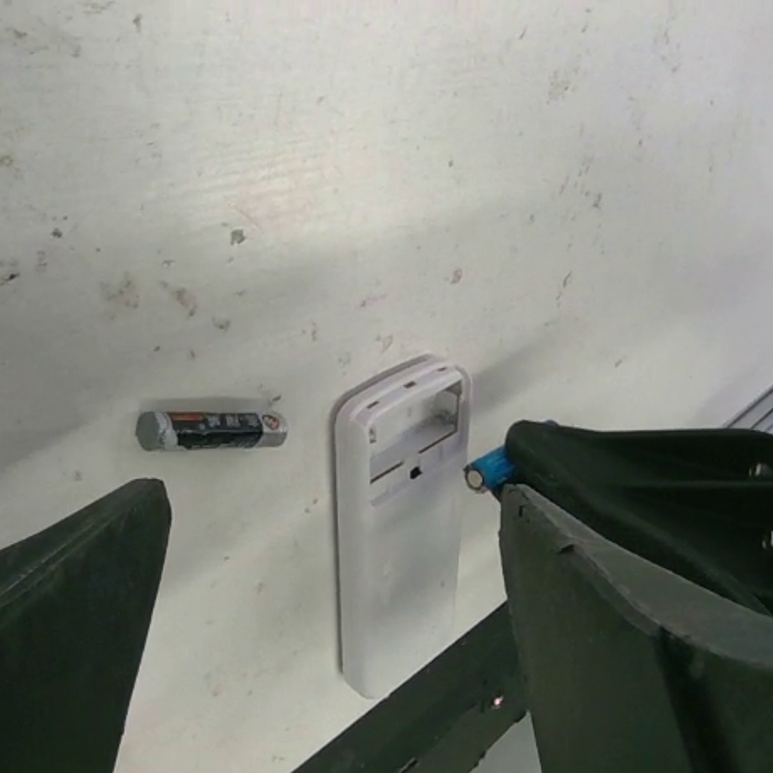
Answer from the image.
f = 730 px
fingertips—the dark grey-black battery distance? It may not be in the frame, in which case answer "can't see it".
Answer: Roughly 0.05 m
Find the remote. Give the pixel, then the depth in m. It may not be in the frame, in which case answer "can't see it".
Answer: (400,538), 0.25 m
